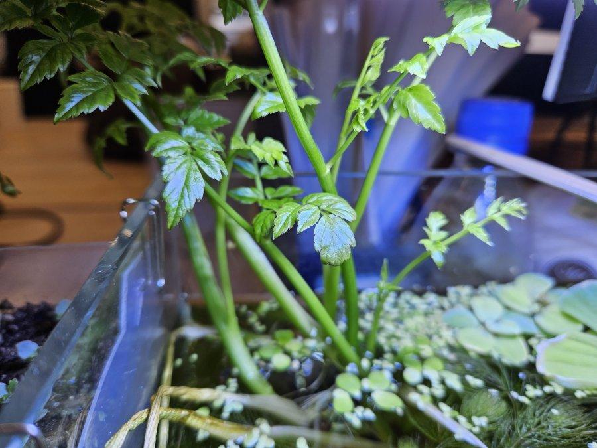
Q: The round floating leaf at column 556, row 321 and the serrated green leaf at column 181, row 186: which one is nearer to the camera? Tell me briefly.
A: The serrated green leaf is the nearer one.
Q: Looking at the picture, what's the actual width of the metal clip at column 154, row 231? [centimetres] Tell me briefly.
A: Maybe 1.7 centimetres.
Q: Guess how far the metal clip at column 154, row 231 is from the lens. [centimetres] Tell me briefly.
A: 21.9 centimetres or so.
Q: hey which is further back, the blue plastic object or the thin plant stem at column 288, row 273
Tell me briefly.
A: the blue plastic object
